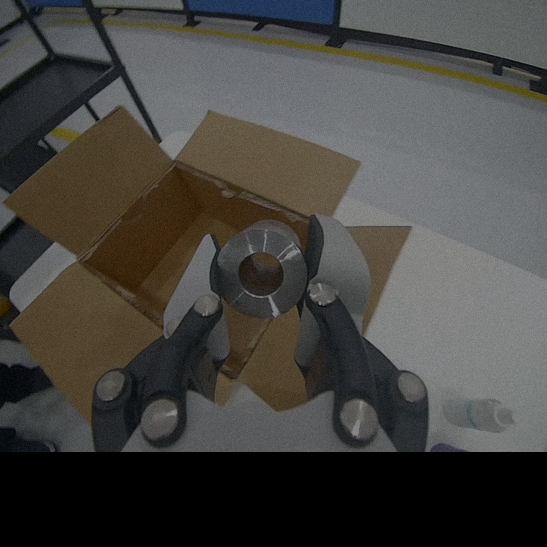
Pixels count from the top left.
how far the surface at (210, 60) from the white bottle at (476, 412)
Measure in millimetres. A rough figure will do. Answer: 2566 millimetres.
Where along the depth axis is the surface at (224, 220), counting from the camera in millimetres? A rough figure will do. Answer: 579 millimetres.
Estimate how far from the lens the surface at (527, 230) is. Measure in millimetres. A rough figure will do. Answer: 1201 millimetres.
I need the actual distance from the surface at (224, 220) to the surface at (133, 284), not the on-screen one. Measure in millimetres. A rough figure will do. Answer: 215 millimetres.
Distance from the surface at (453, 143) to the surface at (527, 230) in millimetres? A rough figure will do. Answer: 602 millimetres.
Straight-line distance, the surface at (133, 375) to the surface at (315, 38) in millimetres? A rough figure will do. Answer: 2777 millimetres.
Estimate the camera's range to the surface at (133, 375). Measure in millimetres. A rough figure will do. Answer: 73 millimetres.
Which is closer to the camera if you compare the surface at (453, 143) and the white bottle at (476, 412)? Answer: The white bottle at (476, 412).
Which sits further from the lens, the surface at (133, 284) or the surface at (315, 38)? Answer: The surface at (315, 38).
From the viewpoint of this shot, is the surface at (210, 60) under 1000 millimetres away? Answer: No.
